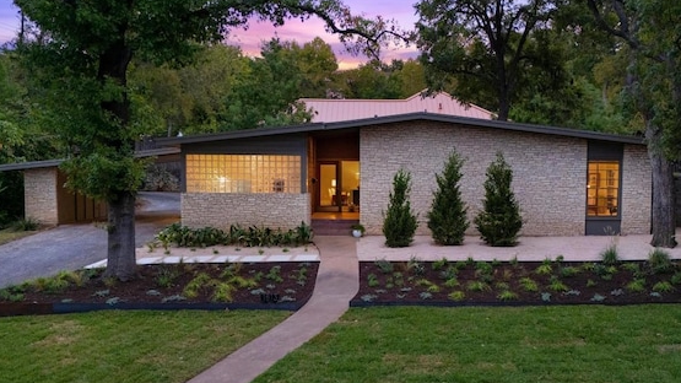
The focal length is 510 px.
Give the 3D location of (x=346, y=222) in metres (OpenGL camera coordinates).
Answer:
(0.18, -0.91, -14.96)

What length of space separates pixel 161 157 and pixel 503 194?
13138 mm

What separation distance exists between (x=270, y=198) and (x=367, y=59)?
4861mm

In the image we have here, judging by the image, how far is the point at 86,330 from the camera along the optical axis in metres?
6.40

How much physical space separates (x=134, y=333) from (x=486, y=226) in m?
8.56

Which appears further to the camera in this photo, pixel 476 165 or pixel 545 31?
pixel 545 31

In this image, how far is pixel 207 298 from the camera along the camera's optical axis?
762 cm

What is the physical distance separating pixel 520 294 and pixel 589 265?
2.54 metres

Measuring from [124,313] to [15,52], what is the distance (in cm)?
468

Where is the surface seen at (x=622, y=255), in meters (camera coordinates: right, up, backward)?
(5.72, -1.30, -10.56)

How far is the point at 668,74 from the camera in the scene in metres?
7.93

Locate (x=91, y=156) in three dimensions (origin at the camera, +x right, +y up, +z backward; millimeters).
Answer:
(-3882, 546, -7897)

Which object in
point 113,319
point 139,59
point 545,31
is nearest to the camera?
point 113,319

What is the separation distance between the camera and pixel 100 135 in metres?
8.22

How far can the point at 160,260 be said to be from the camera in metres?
10.7

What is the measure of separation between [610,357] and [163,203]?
22295mm

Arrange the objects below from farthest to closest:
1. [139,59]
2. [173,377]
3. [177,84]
[177,84]
[139,59]
[173,377]

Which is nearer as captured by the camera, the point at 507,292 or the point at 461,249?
the point at 507,292

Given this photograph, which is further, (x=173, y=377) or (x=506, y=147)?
(x=506, y=147)

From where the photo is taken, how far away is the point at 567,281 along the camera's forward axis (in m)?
8.40

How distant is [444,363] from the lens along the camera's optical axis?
5208 mm

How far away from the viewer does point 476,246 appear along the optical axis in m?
12.4

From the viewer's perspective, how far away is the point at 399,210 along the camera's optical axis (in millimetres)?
12467
